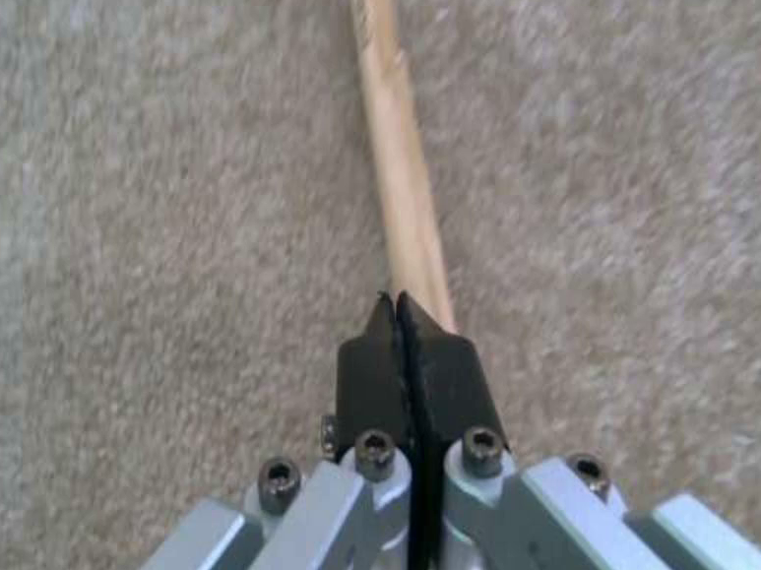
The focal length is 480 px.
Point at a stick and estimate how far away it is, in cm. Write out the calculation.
Pixel: (388, 122)
Opposite edges: (372, 158), (422, 149)
Apparent size = sqrt((422 - 372)**2 + (158 - 149)**2) = 51 px
Physical size ~ 1.5 cm
Depth = focal length * physical size / apparent size = 480 * 1.5 / 51 = 14.1 cm
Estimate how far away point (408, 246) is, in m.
0.141
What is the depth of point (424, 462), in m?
0.101
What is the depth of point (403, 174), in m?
0.144
